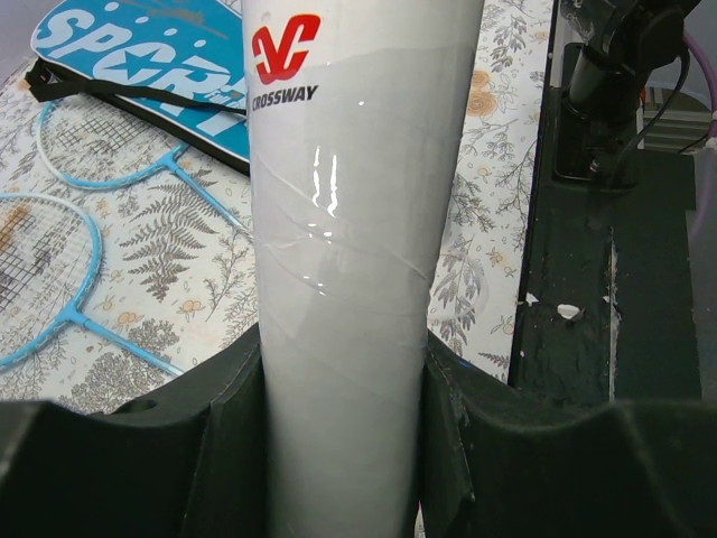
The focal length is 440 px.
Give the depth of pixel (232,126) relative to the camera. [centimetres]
It's about 46.8 centimetres away.

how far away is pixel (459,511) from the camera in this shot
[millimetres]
Approximately 77 millimetres.

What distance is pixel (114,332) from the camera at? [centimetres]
Somewhere near 38.1 centimetres.

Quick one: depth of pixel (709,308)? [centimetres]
The depth is 32.1 centimetres.

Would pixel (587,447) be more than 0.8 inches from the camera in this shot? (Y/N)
Y

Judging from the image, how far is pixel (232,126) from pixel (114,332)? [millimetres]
Just about 240 millimetres.

